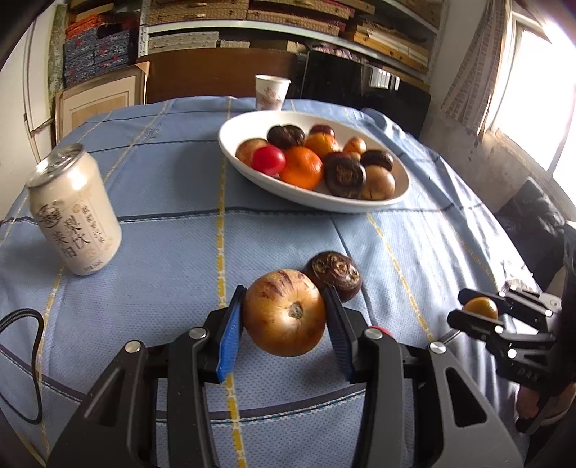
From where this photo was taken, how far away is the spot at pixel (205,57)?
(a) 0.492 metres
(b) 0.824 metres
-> b
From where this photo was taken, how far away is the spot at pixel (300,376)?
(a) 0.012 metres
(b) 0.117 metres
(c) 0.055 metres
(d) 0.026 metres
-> b
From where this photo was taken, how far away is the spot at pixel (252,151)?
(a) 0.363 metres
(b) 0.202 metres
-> b
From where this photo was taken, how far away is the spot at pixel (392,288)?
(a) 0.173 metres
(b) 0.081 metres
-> a
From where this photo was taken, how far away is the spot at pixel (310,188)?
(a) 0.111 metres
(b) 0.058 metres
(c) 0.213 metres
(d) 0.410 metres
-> c
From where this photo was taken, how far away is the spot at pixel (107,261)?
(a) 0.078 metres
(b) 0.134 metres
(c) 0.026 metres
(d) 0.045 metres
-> b
